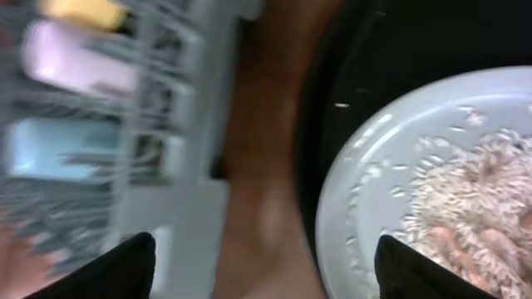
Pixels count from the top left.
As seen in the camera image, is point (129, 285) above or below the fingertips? below
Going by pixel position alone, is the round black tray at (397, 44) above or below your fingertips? above
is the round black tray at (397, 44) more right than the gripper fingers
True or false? true
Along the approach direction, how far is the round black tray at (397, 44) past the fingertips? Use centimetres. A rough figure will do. 13
